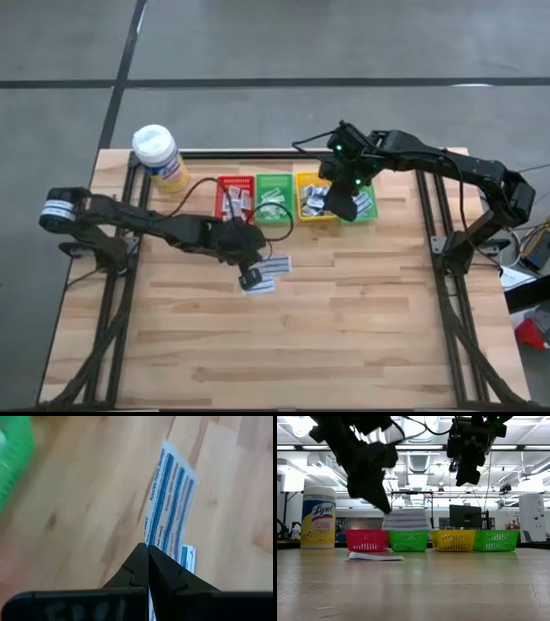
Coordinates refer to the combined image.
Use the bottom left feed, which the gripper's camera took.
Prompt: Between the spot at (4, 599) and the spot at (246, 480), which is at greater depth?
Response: the spot at (246, 480)

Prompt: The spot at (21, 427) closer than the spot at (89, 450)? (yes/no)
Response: yes

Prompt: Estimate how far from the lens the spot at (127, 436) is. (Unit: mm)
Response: approximately 223mm

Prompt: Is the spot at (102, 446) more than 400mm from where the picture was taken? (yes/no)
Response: no

